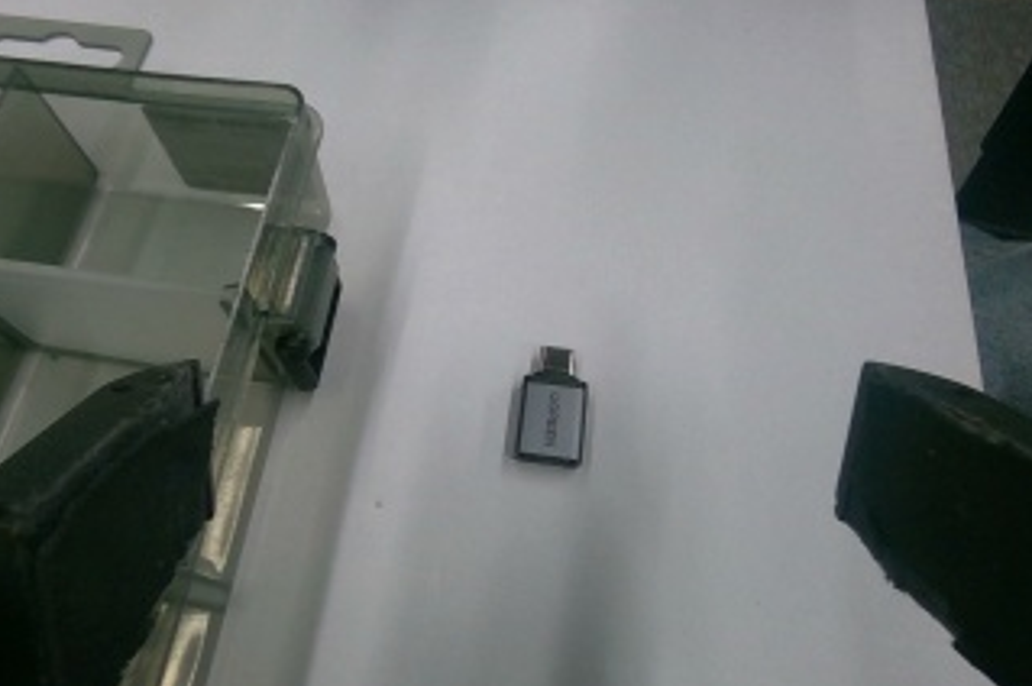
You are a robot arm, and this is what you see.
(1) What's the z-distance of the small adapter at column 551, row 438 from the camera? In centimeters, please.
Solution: 15 cm
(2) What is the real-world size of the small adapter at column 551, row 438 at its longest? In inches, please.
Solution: 1 in
